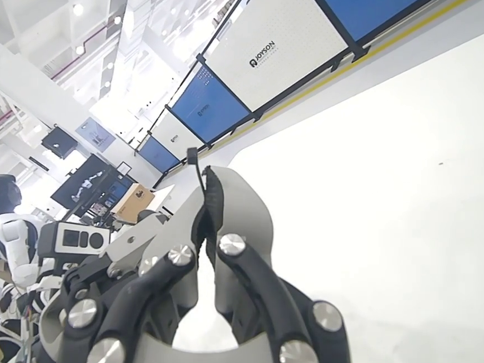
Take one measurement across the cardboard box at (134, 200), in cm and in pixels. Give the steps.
True span ≈ 26.7 cm
Endpoints: (121, 219), (145, 187)
Span in the image = √((145 − 121)² + (219 − 187)²) = 40 px
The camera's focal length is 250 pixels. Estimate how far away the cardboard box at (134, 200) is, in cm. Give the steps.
Depth = focal length × true span ÷ span in the image = 250 × 26.7 ÷ 40 = 166.9 cm
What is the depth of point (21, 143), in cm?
435.9
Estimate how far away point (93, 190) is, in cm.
293.0
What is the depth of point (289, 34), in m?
2.071
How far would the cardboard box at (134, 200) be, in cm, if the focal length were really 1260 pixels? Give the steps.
Depth = focal length × true span ÷ span in the image = 1260 × 26.7 ÷ 40 = 841.0 cm
